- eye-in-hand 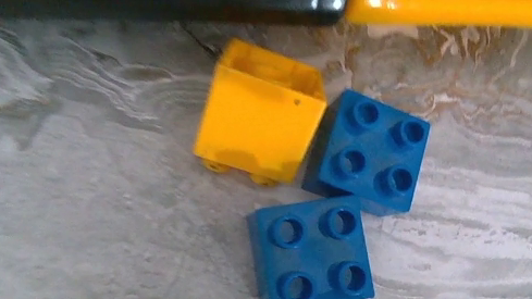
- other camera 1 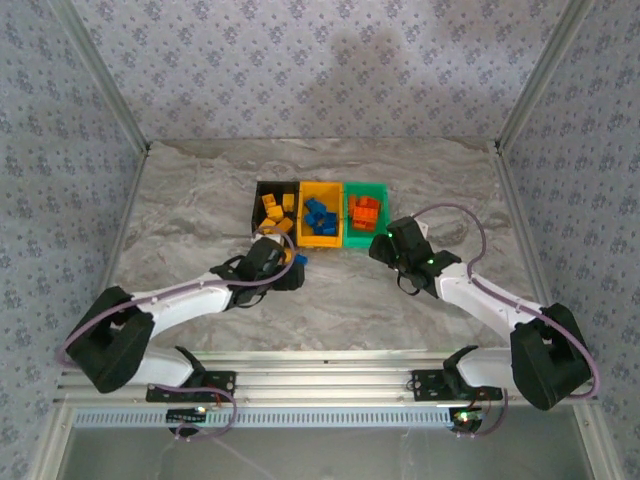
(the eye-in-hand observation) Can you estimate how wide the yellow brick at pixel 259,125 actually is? The width of the yellow brick at pixel 259,125 is 3.2 cm.
